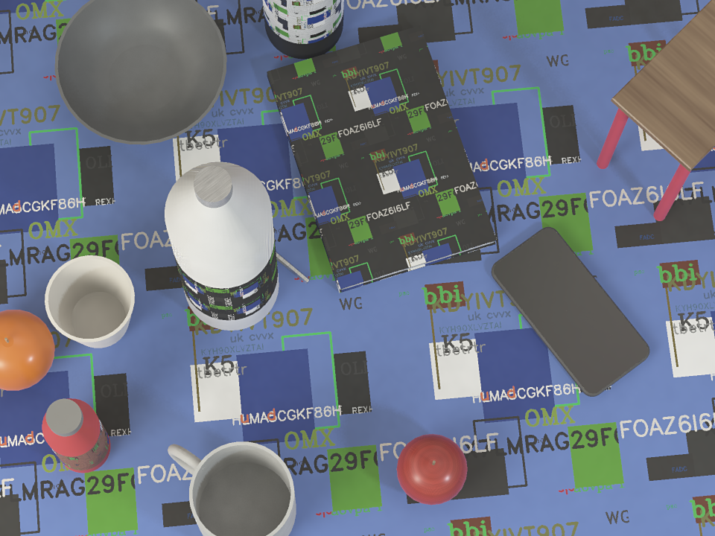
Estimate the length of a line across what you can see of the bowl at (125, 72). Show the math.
True span ~ 15.9 cm
Edges: (55, 72), (226, 72)
Span in pixels = 226 - 55 = 171 px
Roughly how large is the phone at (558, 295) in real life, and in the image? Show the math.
True span ~ 15.5 cm
Edges: (519, 245), (622, 377)
Span in pixels = sqrt((622 - 519)**2 + (377 - 245)**2) = 167 px
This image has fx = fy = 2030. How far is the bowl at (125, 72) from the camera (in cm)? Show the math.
Distance = focal length * true span / span in pixels = 2030 * 15.9 / 171 = 188.8 cm
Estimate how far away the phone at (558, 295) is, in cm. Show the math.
Distance = focal length * true span / span in pixels = 2030 * 15.5 / 167 = 188.4 cm
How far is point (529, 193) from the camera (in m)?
1.92
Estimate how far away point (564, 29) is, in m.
1.96
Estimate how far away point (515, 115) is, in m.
1.94
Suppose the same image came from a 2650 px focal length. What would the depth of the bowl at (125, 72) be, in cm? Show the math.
Distance = focal length * true span / span in pixels = 2650 * 15.9 / 171 = 246.4 cm
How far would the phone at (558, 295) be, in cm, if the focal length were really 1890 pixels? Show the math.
Distance = focal length * true span / span in pixels = 1890 * 15.5 / 167 = 175.4 cm
